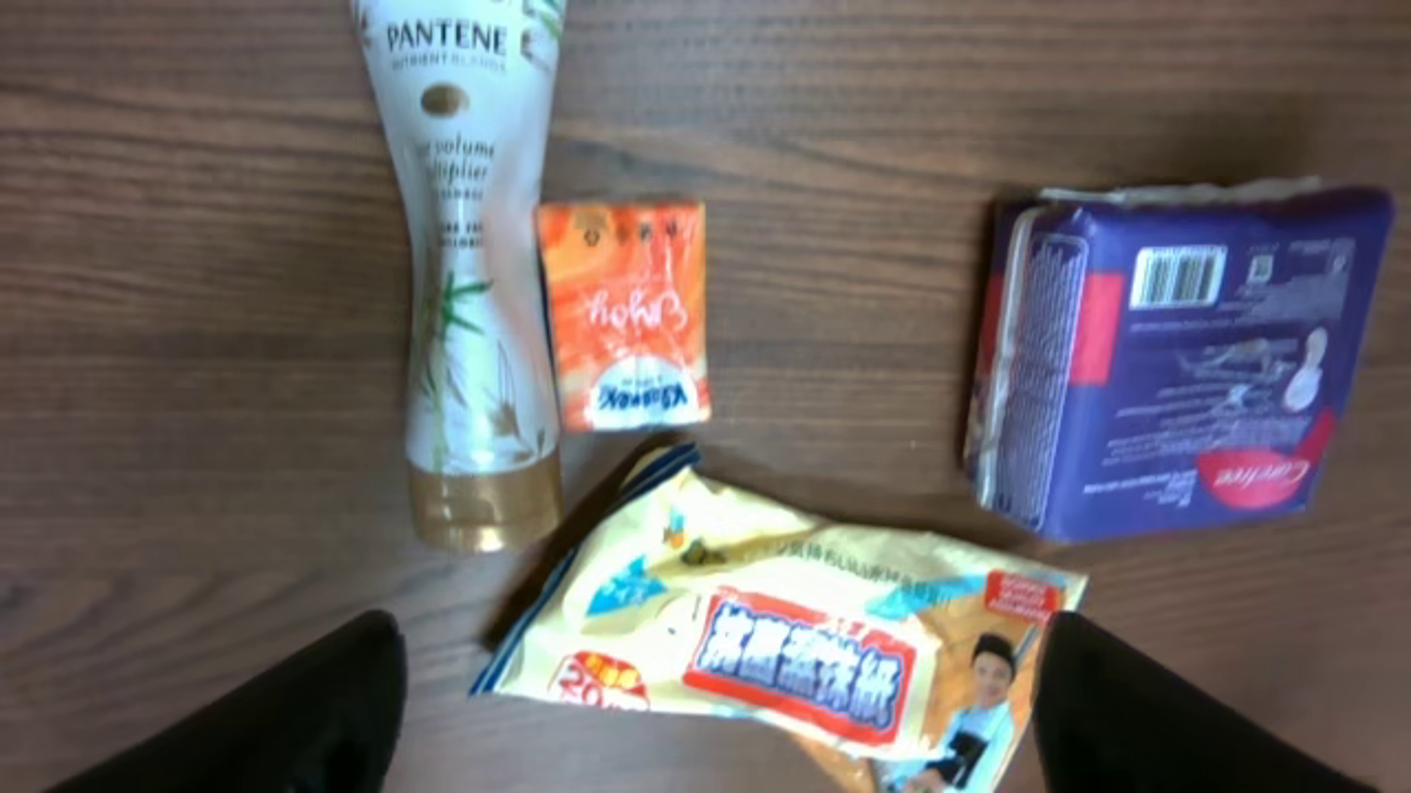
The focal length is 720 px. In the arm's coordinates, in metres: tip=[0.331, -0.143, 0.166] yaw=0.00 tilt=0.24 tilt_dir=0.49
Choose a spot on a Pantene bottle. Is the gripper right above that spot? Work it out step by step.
Pantene bottle: pixel (468, 289)
Where the gripper would land: (608, 353)
Gap right in the picture ≈ -0.038 m
Gap up in the picture ≈ 0.026 m
Picture right, in the arm's axes = (cos(yaw), sin(yaw)) = (cos(0.00), sin(0.00)) = (1.000, 0.000)
Picture up, in the arm's axes = (-sin(yaw), cos(yaw)) = (0.000, 1.000)
Move = gap right × picture right + gap up × picture up = -0.038 × (1.000, 0.000) + 0.026 × (0.000, 1.000) = (-0.038, 0.026) m
Goal = tip + move = (0.331, -0.143) + (-0.038, 0.026) = (0.293, -0.117) m
Length of the move = √((-0.038)² + 0.026²) = 0.046 m
Lined up (within 0.02 m)? 0.046 ≥ 0.02, so no
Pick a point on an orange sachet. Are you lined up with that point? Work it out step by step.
Orange sachet: pixel (629, 313)
Where the gripper would land: (608, 353)
Gap right in the picture ≈ 0.006 m
Gap up in the picture ≈ 0.012 m
Picture right, in the arm's axes = (cos(yaw), sin(yaw)) = (cos(0.00), sin(0.00)) = (1.000, 0.000)
Picture up, in the arm's axes = (-sin(yaw), cos(yaw)) = (0.000, 1.000)
Move = gap right × picture right + gap up × picture up = 0.006 × (1.000, 0.000) + 0.012 × (0.000, 1.000) = (0.006, 0.012) m
Goal = tip + move = (0.331, -0.143) + (0.006, 0.012) = (0.337, -0.131) m
Length of the move = √(0.006² + 0.012²) = 0.013 m
Lined up (within 0.02 m)? 0.013 < 0.02, so yes
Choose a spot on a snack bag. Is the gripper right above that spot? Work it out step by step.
Snack bag: pixel (794, 628)
Where the gripper would land: (608, 353)
Gap right in the picture ≈ 0.066 m
Gap up in the picture ≈ -0.111 m
Picture right, in the arm's axes = (cos(yaw), sin(yaw)) = (cos(0.00), sin(0.00)) = (1.000, 0.000)
Picture up, in the arm's axes = (-sin(yaw), cos(yaw)) = (0.000, 1.000)
Move = gap right × picture right + gap up × picture up = 0.066 × (1.000, 0.000) + (-0.111) × (0.000, 1.000) = (0.066, -0.111) m
Goal = tip + move = (0.331, -0.143) + (0.066, -0.111) = (0.397, -0.254) m
Length of the move = √(0.066² + (-0.111)²) = 0.129 m
Lined up (within 0.02 m)? 0.129 ≥ 0.02, so no
